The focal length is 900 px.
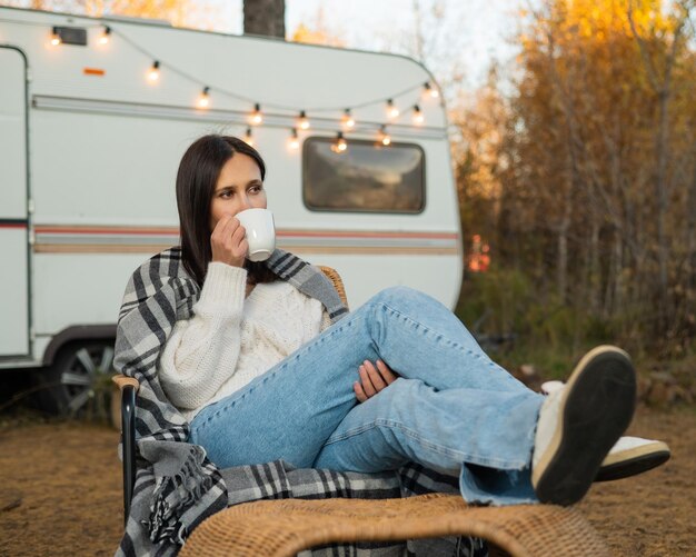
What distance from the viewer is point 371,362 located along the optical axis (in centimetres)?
204

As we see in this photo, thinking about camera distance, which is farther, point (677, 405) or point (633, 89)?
point (633, 89)

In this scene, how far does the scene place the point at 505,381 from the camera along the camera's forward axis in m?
1.80

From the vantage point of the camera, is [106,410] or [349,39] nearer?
[106,410]

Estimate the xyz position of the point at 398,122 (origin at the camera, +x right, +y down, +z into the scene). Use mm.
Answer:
(351, -1078, 6203)

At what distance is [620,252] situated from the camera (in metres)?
8.03

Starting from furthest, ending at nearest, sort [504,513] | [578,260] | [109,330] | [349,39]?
[349,39] → [578,260] → [109,330] → [504,513]

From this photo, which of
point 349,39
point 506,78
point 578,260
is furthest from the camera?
point 349,39

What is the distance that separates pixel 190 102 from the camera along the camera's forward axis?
5.55m

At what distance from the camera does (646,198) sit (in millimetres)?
7820

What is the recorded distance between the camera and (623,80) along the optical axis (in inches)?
363

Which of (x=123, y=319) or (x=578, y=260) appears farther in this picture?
(x=578, y=260)

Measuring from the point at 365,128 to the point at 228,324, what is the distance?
4.03 m

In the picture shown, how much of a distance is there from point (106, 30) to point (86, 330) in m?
1.79

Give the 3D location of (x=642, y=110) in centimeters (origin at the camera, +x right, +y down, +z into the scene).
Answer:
(295, -168, 898)

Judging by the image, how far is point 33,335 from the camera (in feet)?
16.9

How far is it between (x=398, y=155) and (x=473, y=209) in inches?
140

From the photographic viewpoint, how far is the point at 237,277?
230cm

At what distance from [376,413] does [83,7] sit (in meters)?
15.1

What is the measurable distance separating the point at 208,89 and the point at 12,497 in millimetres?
2774

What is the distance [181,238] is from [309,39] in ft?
48.7

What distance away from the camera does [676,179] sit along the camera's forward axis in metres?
7.12

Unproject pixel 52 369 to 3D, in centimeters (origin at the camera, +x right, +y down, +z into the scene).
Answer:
(-179, 55, 542)
